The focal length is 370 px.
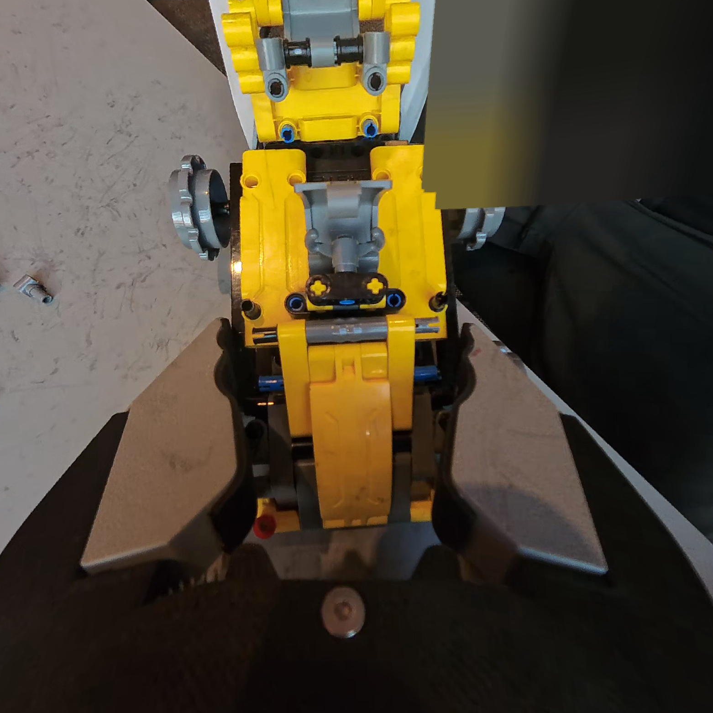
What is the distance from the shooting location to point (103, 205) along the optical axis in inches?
7.43

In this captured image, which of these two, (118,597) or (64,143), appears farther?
(64,143)

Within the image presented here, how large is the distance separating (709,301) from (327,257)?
33.8 cm

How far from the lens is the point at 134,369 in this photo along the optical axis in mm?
164

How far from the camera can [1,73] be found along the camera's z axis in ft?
0.699

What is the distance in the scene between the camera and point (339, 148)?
13.7 cm

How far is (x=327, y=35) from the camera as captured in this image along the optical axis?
11.3 cm

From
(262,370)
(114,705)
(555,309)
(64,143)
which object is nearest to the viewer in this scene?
(114,705)

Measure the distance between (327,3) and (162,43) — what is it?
0.184 m

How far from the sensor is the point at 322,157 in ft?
0.448

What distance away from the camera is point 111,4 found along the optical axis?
23.3 cm

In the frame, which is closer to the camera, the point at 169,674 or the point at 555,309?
the point at 169,674

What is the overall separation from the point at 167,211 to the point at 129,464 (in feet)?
0.524

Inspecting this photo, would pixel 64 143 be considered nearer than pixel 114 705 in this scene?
No

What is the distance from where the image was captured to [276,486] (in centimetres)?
12.1

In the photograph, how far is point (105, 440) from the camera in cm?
7.9

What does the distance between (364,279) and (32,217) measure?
0.193m

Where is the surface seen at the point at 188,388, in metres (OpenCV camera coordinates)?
(-0.043, 0.008, 0.094)

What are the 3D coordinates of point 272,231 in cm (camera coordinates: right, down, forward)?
(-3.0, -4.4, 12.8)

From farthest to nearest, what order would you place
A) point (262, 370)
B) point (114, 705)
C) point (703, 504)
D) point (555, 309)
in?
point (555, 309), point (703, 504), point (262, 370), point (114, 705)

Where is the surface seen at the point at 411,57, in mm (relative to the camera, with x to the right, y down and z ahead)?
(17, -91, 112)

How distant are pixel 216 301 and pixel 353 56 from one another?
112 millimetres

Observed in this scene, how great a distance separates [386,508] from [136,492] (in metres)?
0.077
